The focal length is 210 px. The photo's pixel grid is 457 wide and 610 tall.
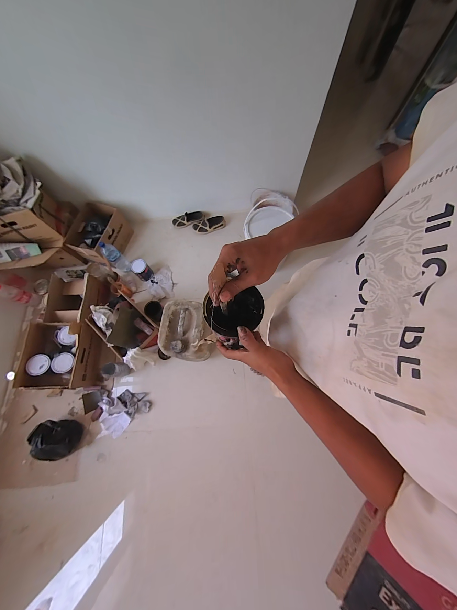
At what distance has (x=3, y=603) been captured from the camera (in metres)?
1.145

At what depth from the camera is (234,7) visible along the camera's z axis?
0.522 meters

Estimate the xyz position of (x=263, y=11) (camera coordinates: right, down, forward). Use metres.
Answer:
(0.096, -0.818, 0.589)

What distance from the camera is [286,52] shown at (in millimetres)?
786

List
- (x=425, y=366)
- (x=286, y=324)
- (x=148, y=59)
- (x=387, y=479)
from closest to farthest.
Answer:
1. (x=425, y=366)
2. (x=387, y=479)
3. (x=286, y=324)
4. (x=148, y=59)

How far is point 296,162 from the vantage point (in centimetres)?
140.2

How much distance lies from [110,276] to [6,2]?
102.1 cm

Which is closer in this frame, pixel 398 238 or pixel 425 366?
pixel 425 366

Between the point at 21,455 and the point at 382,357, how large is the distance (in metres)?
1.764

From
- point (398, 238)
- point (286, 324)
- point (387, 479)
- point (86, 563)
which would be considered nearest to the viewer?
point (398, 238)

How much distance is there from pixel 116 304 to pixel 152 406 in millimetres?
631

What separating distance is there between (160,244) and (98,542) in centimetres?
171.4

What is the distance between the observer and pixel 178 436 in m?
1.285

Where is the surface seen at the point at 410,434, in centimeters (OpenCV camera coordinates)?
(15.8, 11.3, 18.4)

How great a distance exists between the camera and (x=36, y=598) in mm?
1367

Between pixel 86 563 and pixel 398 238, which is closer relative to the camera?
pixel 398 238

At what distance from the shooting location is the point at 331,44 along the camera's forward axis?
848mm

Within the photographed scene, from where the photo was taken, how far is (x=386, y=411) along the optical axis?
20.1 cm

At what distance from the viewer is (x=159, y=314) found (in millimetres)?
1404

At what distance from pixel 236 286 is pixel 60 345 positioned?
129.9 centimetres

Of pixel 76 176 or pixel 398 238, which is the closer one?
pixel 398 238

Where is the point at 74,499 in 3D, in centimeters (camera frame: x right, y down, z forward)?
(-80.3, 101.3, 110.0)

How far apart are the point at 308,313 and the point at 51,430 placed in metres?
1.399
